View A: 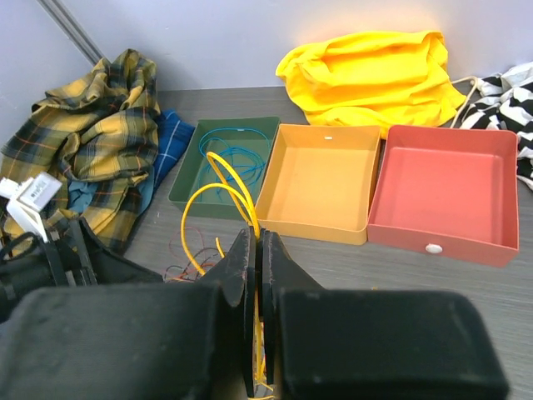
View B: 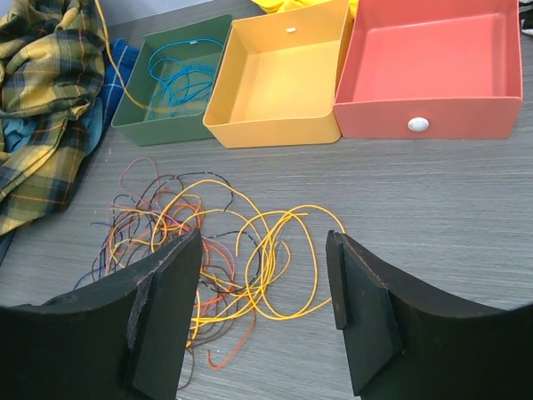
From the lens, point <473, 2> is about 17.2 in away.
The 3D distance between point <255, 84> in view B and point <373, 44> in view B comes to 7.4 in.
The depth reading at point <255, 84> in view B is 21.9 in.
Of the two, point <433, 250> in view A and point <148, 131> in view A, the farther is point <148, 131> in view A.
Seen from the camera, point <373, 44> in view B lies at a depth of 19.5 in.
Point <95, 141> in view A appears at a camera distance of 24.6 in.
